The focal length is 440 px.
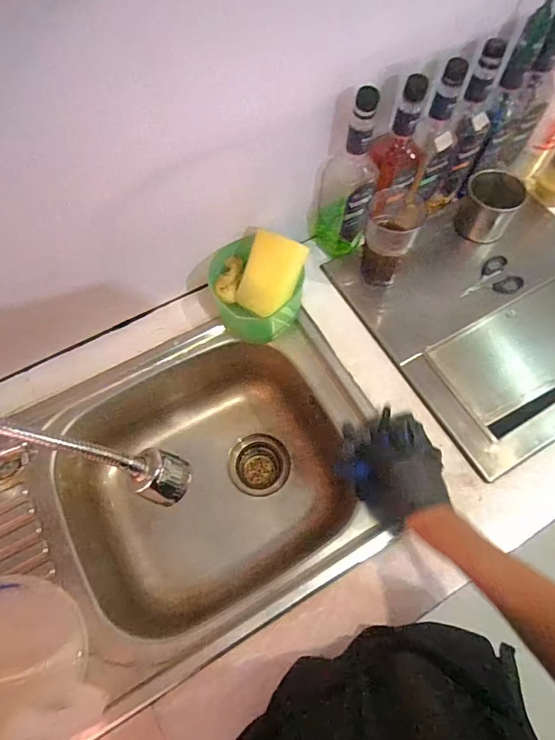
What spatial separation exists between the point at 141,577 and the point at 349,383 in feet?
1.511

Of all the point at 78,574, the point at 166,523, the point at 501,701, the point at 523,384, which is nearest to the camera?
the point at 501,701

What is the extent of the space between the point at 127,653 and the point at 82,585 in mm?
103

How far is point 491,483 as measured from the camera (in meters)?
0.616

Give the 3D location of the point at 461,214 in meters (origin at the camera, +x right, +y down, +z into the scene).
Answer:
(0.340, -0.287, 0.804)

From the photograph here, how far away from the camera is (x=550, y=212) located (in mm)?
818

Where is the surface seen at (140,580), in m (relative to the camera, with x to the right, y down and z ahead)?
(-0.223, 0.342, 0.706)

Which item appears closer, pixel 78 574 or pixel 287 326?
pixel 78 574

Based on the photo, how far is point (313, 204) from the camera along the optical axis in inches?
29.60

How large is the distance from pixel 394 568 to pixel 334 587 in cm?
8.4

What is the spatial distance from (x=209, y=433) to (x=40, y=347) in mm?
317

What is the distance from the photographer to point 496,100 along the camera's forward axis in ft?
2.285

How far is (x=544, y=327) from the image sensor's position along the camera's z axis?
0.730 meters

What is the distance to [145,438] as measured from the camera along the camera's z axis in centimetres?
75.9

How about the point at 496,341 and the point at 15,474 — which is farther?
the point at 496,341

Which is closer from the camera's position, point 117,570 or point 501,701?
point 501,701

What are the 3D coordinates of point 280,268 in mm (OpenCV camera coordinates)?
(5, -157, 671)

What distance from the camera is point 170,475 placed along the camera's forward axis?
0.452 metres

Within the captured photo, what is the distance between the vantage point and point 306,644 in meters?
0.532

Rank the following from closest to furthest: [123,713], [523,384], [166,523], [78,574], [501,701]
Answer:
[501,701] < [123,713] < [78,574] < [523,384] < [166,523]

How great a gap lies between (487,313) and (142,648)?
2.299 feet

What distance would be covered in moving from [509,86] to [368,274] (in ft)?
1.165

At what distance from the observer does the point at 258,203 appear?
0.760 metres
